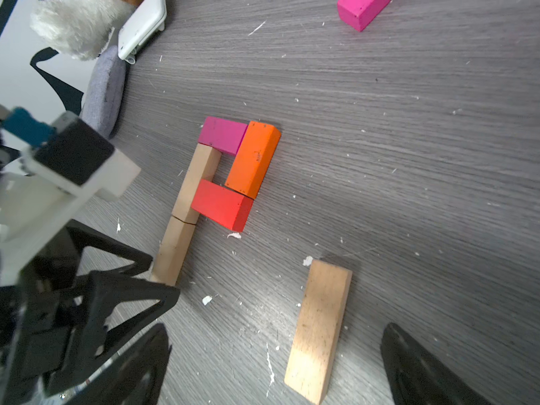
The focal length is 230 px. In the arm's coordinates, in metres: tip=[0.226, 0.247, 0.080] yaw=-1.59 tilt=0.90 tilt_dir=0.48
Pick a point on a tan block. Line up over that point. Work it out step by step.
Tan block: pixel (307, 376)
Going straight down, the gripper lands at: (324, 316)
Error right in the picture ≈ -0.012 m
Error up in the picture ≈ -0.032 m
Picture right, in the arm's axes = (cos(yaw), sin(yaw)) = (cos(-1.59), sin(-1.59)) = (-0.019, -1.000)
Picture up, in the arm's axes = (-sin(yaw), cos(yaw)) = (1.000, -0.019)
Move = error right × picture right + error up × picture up = -0.012 × (-0.019, -1.000) + (-0.032) × (1.000, -0.019) = (-0.032, 0.013) m
Goal = tip + move = (0.226, 0.247) + (-0.032, 0.013) = (0.194, 0.260) m
Length of the move = √((-0.032)² + 0.013²) = 0.035 m
Lined up already (within 0.02 m)? 0.035 ≥ 0.02, so no
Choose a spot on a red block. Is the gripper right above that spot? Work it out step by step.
Red block: pixel (217, 203)
Going straight down, the gripper lands at: (324, 316)
Error right in the picture ≈ -0.096 m
Error up in the picture ≈ 0.080 m
Picture right, in the arm's axes = (cos(yaw), sin(yaw)) = (cos(-1.59), sin(-1.59)) = (-0.019, -1.000)
Picture up, in the arm's axes = (-sin(yaw), cos(yaw)) = (1.000, -0.019)
Move = error right × picture right + error up × picture up = -0.096 × (-0.019, -1.000) + 0.080 × (1.000, -0.019) = (0.082, 0.094) m
Goal = tip + move = (0.226, 0.247) + (0.082, 0.094) = (0.308, 0.341) m
Length of the move = √(0.082² + 0.094²) = 0.125 m
Lined up (within 0.02 m)? 0.125 ≥ 0.02, so no
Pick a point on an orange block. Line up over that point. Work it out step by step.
Orange block: pixel (258, 146)
Going straight down, the gripper lands at: (324, 316)
Error right in the picture ≈ -0.051 m
Error up in the picture ≈ 0.120 m
Picture right, in the arm's axes = (cos(yaw), sin(yaw)) = (cos(-1.59), sin(-1.59)) = (-0.019, -1.000)
Picture up, in the arm's axes = (-sin(yaw), cos(yaw)) = (1.000, -0.019)
Move = error right × picture right + error up × picture up = -0.051 × (-0.019, -1.000) + 0.120 × (1.000, -0.019) = (0.121, 0.049) m
Goal = tip + move = (0.226, 0.247) + (0.121, 0.049) = (0.347, 0.296) m
Length of the move = √(0.121² + 0.049²) = 0.131 m
Lined up already (within 0.02 m)? 0.131 ≥ 0.02, so no
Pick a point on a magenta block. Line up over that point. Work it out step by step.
Magenta block: pixel (222, 132)
Going straight down, the gripper lands at: (324, 316)
Error right in the picture ≈ -0.095 m
Error up in the picture ≈ 0.147 m
Picture right, in the arm's axes = (cos(yaw), sin(yaw)) = (cos(-1.59), sin(-1.59)) = (-0.019, -1.000)
Picture up, in the arm's axes = (-sin(yaw), cos(yaw)) = (1.000, -0.019)
Move = error right × picture right + error up × picture up = -0.095 × (-0.019, -1.000) + 0.147 × (1.000, -0.019) = (0.149, 0.092) m
Goal = tip + move = (0.226, 0.247) + (0.149, 0.092) = (0.375, 0.339) m
Length of the move = √(0.149² + 0.092²) = 0.175 m
Lined up already (within 0.02 m)? 0.175 ≥ 0.02, so no
